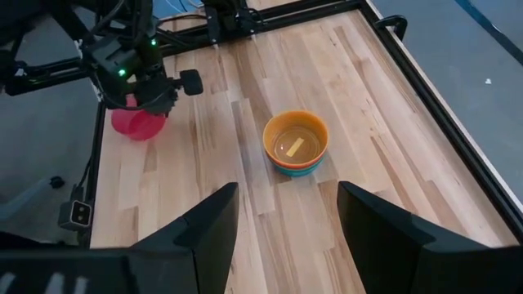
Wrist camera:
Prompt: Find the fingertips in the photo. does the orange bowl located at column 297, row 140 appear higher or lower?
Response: higher

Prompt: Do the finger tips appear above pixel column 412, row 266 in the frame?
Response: yes

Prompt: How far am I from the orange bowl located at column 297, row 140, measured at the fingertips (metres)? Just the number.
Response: 0.448

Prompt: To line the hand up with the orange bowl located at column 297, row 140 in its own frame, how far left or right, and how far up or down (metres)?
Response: right: 0.054, down: 0.125

